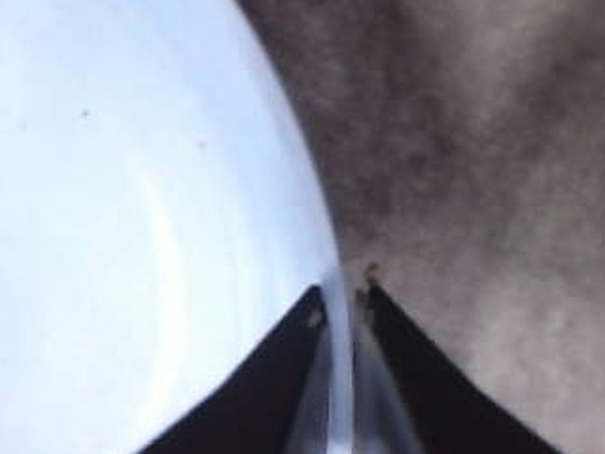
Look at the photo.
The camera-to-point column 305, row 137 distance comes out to 14.2 cm.
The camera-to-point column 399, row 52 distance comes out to 13.1 cm.
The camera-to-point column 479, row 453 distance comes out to 8.5 cm.
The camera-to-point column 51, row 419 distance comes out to 17.4 cm.
